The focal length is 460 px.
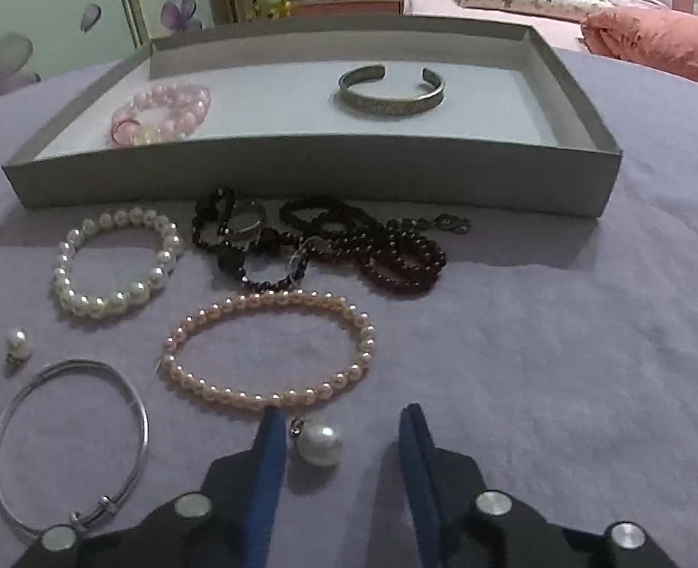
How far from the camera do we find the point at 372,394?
13.5 centimetres

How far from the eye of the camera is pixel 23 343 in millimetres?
151

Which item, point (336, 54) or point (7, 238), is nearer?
point (7, 238)

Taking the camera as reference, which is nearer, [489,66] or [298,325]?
[298,325]

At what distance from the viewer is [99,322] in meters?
0.16

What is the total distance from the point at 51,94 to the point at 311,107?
0.34 m

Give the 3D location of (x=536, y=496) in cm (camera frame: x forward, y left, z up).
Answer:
(10.8, -5.3, -5.8)

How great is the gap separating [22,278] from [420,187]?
0.20 meters

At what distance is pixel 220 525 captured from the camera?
0.07 m

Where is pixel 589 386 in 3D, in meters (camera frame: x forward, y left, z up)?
(0.129, -0.078, -0.032)

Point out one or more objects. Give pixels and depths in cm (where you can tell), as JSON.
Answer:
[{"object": "grey tray", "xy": [316, 170], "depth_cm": 18.7}, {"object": "white pearl bracelet", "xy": [117, 262]}, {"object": "small pearl earring", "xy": [16, 345], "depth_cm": 14.9}, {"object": "metal cuff", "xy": [392, 92]}, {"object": "thin pink bead bracelet", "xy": [272, 347]}, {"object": "silver bangle", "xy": [68, 444]}]

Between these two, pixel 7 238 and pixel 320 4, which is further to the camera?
pixel 320 4

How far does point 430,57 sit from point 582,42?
1308mm

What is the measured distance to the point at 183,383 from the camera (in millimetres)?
139

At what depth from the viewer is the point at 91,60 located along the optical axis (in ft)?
3.64

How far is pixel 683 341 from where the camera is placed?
0.446ft

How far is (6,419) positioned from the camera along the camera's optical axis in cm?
13.2

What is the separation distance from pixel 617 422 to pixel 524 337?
4.4 centimetres
